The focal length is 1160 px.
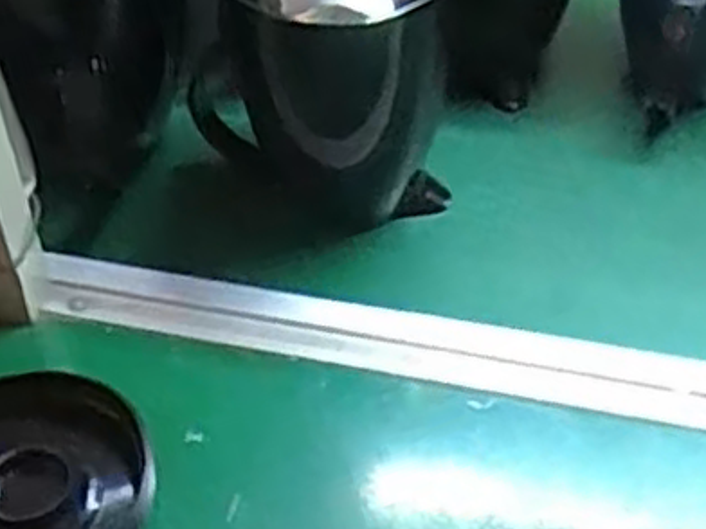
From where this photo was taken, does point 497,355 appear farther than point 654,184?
No

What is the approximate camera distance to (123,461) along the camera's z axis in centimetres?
62.4

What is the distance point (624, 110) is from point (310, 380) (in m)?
0.30

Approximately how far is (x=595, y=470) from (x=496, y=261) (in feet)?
0.55

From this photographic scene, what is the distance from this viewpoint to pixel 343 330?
68.0 centimetres

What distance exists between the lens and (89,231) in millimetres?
738

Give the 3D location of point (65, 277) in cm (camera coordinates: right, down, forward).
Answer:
(-17.3, 0.7, 70.4)

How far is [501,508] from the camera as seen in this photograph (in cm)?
61.1

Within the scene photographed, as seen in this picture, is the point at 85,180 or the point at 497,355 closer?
the point at 497,355

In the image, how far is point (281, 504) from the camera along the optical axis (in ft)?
2.01

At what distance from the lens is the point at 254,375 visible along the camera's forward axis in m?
0.66

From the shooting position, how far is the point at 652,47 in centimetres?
74.0

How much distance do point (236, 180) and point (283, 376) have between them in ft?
0.47

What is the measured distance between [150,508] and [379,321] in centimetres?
16.6

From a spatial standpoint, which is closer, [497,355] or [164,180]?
[497,355]

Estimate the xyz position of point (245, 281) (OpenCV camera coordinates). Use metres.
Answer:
(-0.064, 0.009, 0.700)

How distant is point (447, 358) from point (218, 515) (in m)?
0.16

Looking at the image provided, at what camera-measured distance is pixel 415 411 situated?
2.129 ft

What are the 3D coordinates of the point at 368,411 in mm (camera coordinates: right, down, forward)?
(9, 79, 646)

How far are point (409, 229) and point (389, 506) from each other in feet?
0.66

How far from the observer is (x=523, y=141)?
0.77 m
